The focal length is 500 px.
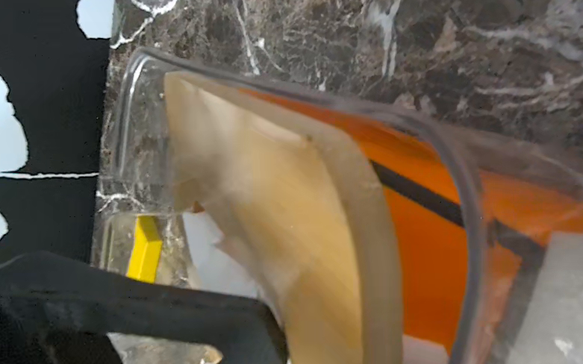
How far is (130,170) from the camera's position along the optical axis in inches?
21.92

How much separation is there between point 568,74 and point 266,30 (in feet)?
0.71

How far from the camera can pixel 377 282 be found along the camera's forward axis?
8.7 cm

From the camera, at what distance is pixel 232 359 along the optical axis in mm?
114

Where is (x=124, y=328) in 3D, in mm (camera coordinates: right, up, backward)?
(-36, -31, -122)

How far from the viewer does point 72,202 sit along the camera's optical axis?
693 mm

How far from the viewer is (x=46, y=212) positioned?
0.68 metres

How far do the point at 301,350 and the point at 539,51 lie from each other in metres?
0.14

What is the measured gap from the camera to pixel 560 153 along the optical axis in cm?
16.4

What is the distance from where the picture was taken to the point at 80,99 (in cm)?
67.8

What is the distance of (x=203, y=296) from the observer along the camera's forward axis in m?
0.12

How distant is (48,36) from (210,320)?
24.48 inches

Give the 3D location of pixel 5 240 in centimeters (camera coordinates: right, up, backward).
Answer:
(-32.3, -6.4, -66.5)

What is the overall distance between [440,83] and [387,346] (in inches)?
5.98

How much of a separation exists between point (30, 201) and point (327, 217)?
0.65 meters

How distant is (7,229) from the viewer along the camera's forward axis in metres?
0.66

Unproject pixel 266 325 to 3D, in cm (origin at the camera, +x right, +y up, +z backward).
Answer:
(-0.4, -2.8, -10.8)
